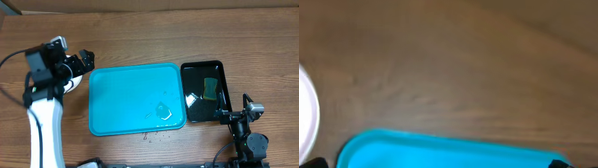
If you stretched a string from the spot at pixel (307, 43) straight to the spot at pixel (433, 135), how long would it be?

0.230 metres

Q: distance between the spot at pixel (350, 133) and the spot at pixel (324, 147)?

0.035 metres

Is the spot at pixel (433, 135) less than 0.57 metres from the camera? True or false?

true

